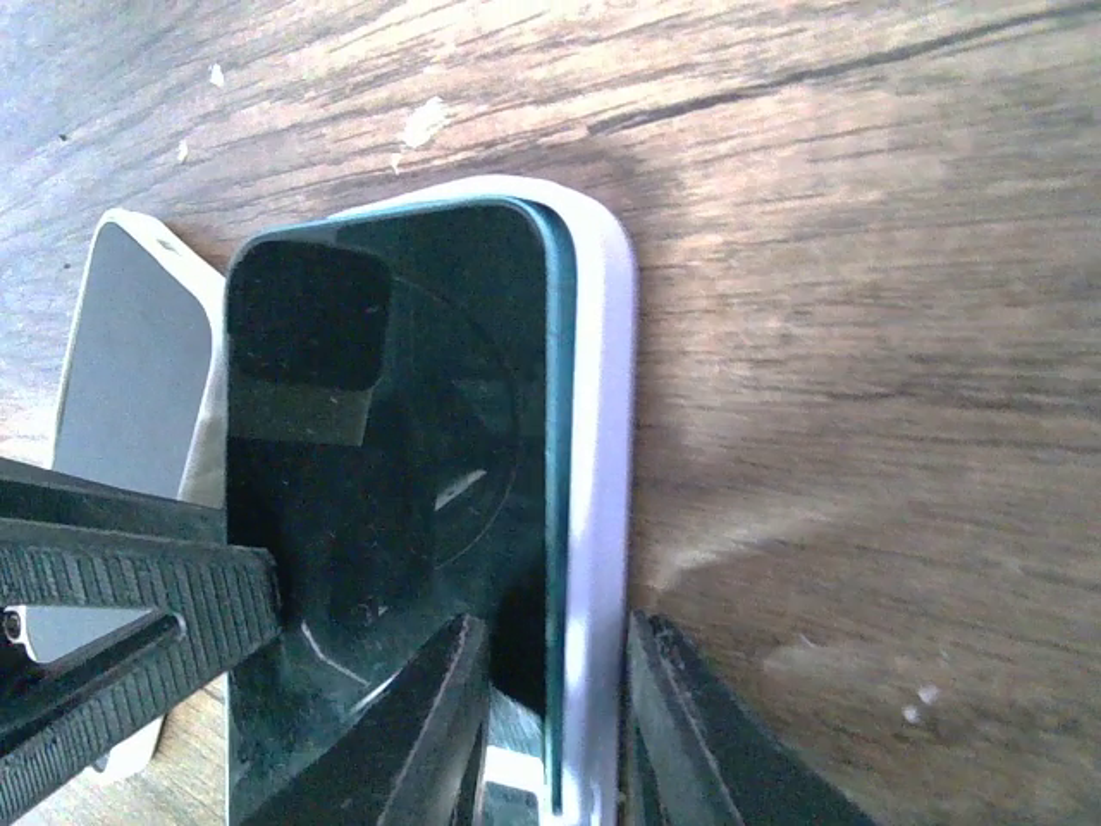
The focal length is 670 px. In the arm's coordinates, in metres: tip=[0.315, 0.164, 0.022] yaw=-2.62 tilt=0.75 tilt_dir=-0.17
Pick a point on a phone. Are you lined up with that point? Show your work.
Phone: pixel (140, 400)
Going straight down, the gripper lands at: (566, 651)
Gap right in the image ≈ -0.125 m
Gap up in the image ≈ 0.039 m
Image right, in the arm's axes = (cos(yaw), sin(yaw)) = (cos(-2.62), sin(-2.62)) = (-0.867, -0.498)
Image up, in the arm's axes = (-sin(yaw), cos(yaw)) = (0.498, -0.867)
Move = gap right · image right + gap up · image up = -0.125 · (-0.867, -0.498) + 0.039 · (0.498, -0.867) = (0.128, 0.028) m
Target = tip + move = (0.315, 0.164) + (0.128, 0.028) = (0.443, 0.192) m
Distance to move = √(0.128² + 0.028²) = 0.131 m
Lined up (within 0.02 m)? 0.131 ≥ 0.02, so no
